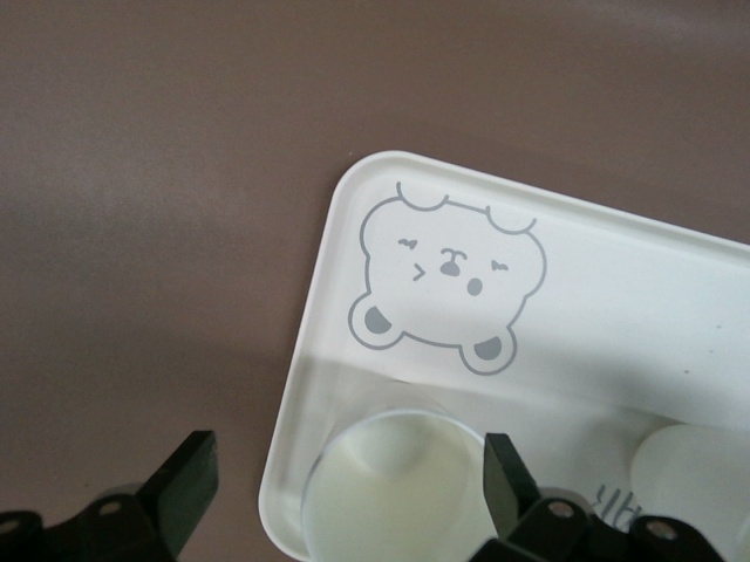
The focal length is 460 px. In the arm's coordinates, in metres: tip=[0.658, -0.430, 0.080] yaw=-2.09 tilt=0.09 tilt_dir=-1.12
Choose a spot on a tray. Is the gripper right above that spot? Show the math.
Tray: at (574, 327)
Where the gripper would land: (351, 427)
Offset right in the image ≈ 0.124 m
Offset up in the image ≈ 0.036 m
Image right, in the arm's axes = (cos(yaw), sin(yaw)) = (cos(-2.09), sin(-2.09)) = (-0.496, -0.868)
Image up, in the arm's axes = (-sin(yaw), cos(yaw)) = (0.868, -0.496)
Move = offset right × image right + offset up × image up = 0.124 × (-0.496, -0.868) + 0.036 × (0.868, -0.496) = (-0.030, -0.125) m
Target = tip + move = (0.658, -0.430) + (-0.030, -0.125) = (0.628, -0.555) m
Length of the move = √((-0.030)² + (-0.125)²) = 0.129 m
Lined up (within 0.02 m)? 0.129 ≥ 0.02, so no
